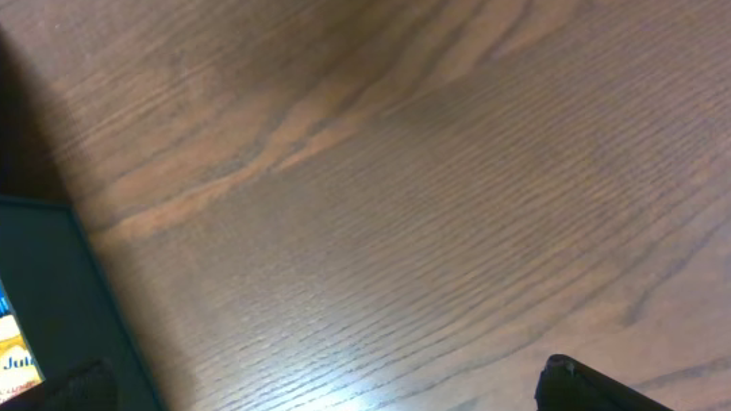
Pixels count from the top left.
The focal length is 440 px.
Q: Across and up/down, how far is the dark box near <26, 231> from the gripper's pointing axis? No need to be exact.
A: 17 cm to the left, 3 cm down
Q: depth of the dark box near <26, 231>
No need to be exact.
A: Roughly 25 cm
